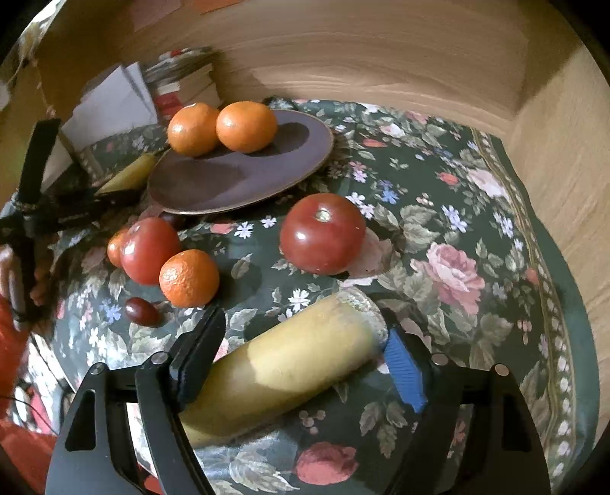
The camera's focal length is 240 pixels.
camera range to point column 337, row 129 - 26.2 centimetres
point column 408, row 122 ↔ point column 482, row 232 distance - 19.8 centimetres
measured depth of point column 217, row 327 - 9.5 centimetres
